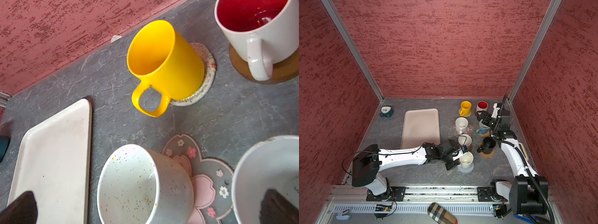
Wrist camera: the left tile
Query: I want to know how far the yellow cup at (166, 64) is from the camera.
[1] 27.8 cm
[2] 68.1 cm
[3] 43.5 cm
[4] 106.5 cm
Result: 1
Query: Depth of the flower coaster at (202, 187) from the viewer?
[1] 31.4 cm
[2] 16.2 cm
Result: 1
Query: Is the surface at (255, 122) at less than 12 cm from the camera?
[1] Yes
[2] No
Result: 2
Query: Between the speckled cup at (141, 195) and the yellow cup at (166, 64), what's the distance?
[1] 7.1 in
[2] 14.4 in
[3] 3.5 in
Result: 1
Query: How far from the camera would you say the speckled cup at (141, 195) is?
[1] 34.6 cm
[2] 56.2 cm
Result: 1
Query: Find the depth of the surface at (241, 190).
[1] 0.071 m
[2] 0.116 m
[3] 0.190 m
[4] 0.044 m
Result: 3
